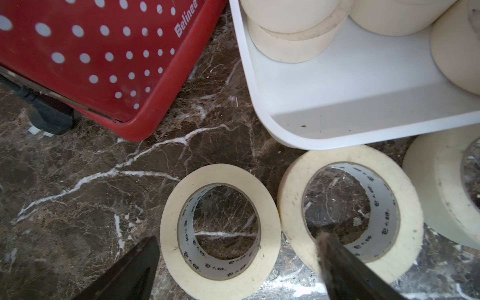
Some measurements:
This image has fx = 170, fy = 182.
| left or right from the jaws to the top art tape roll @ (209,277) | Left |
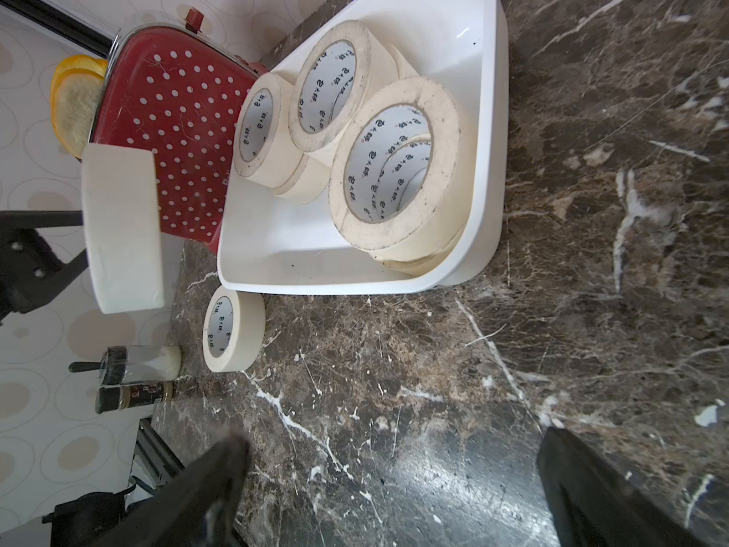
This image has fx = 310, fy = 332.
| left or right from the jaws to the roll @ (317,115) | Left |
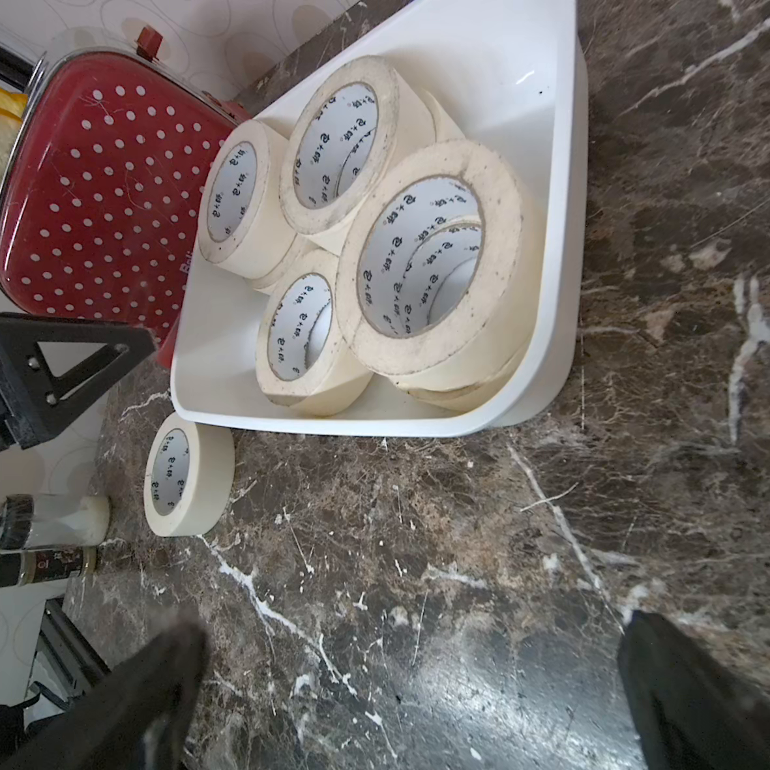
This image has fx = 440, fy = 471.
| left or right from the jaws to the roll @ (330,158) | Left |
